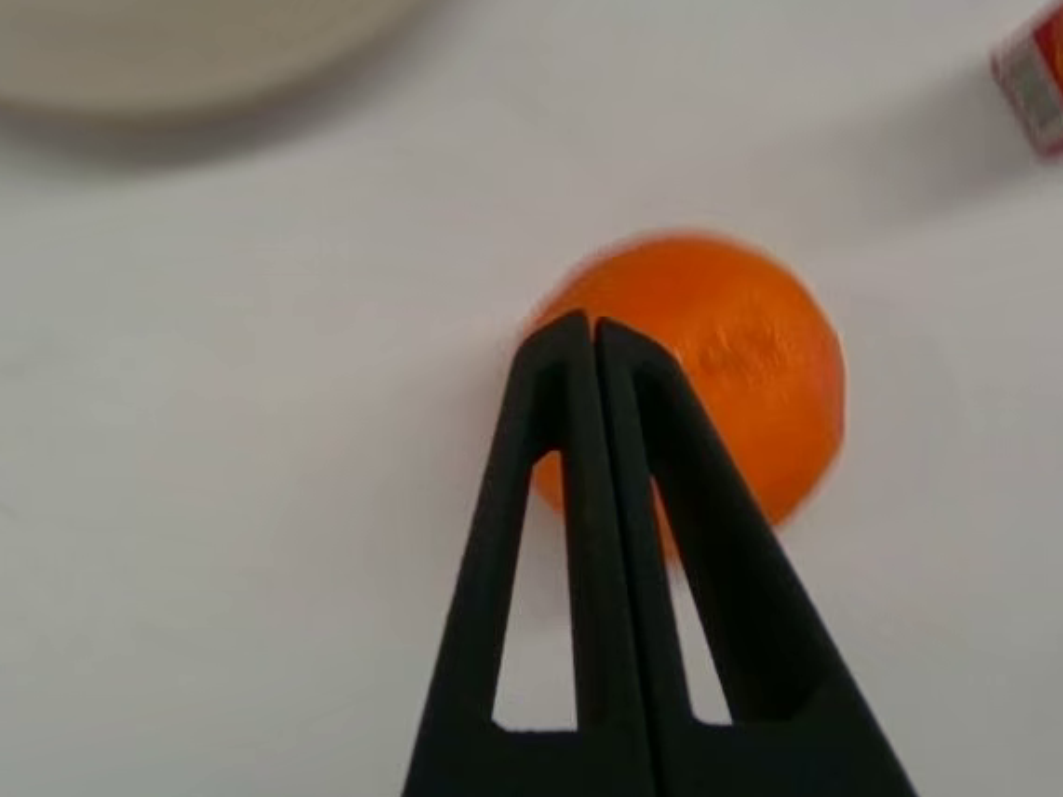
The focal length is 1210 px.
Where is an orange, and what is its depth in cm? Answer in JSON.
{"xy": [687, 285], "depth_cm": 24.4}
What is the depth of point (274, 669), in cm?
29.2
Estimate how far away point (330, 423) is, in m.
0.30
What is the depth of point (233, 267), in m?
0.30
